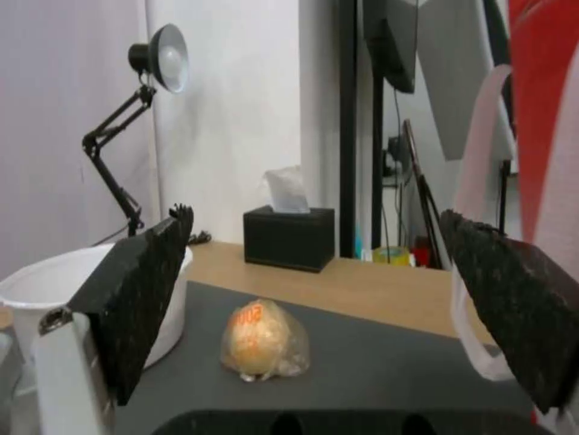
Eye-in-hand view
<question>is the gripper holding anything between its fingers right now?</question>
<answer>No, it's open and empty.</answer>
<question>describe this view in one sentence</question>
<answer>An open gripper with dark, rough fingers faces a plastic-wrapped bun on a dark mat, with a white tub, a black desk lamp, a black tissue box and a red and white bag around it.</answer>
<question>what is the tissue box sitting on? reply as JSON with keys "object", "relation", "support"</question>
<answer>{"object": "tissue box", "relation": "on", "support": "wooden table"}</answer>
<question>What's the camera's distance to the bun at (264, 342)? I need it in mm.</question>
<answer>355 mm</answer>
